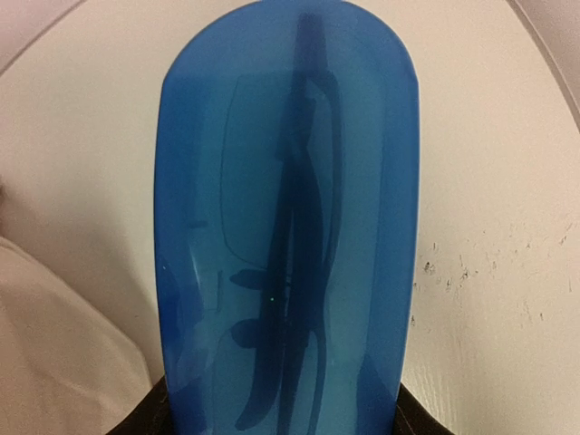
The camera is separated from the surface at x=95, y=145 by 25.2cm.
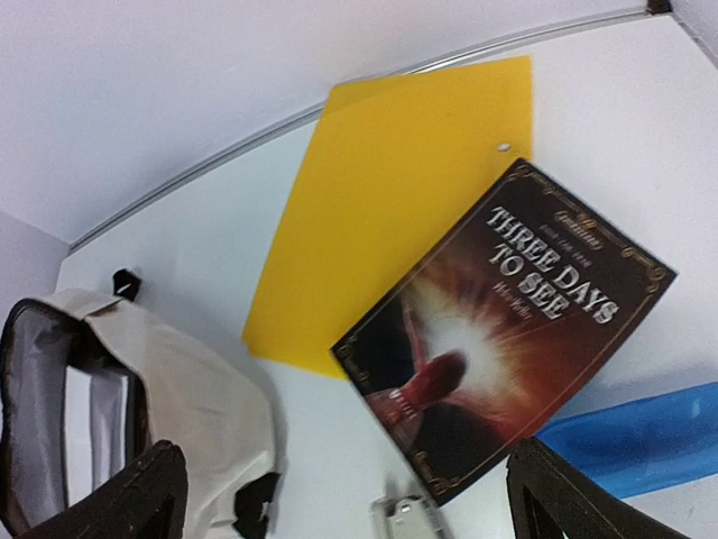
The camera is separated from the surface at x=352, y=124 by 39.3cm.
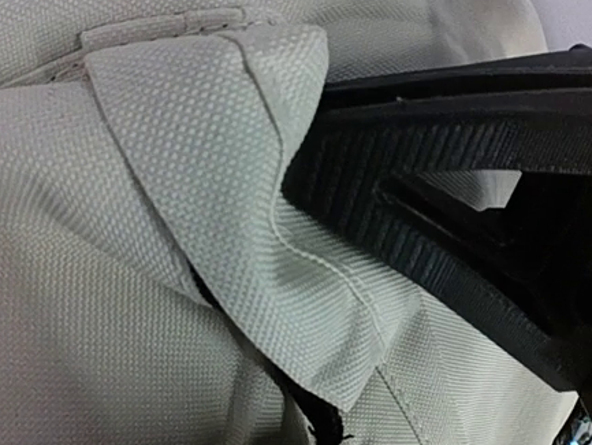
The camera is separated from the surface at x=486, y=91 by 8.2cm.
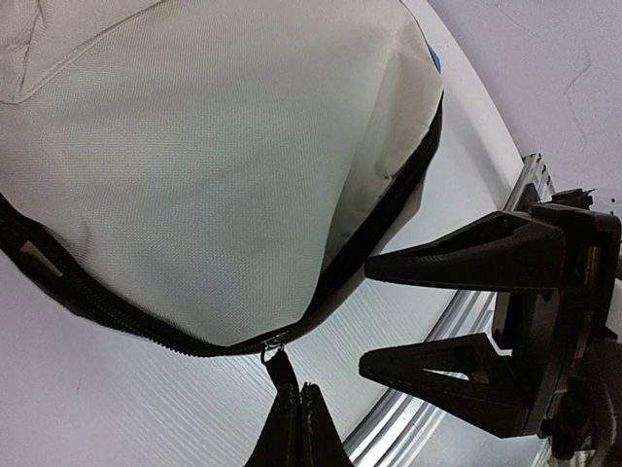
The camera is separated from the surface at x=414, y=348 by 15.7cm.
